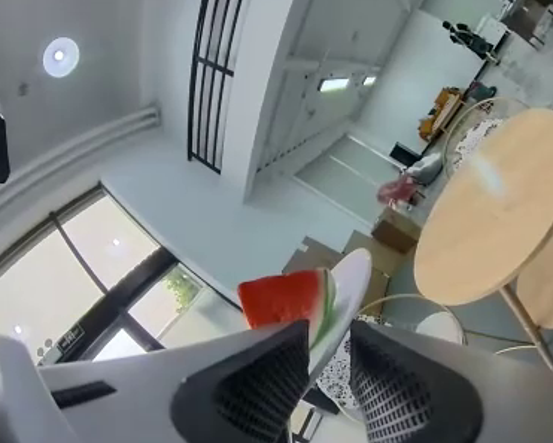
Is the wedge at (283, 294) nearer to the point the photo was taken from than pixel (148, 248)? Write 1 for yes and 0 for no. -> 1
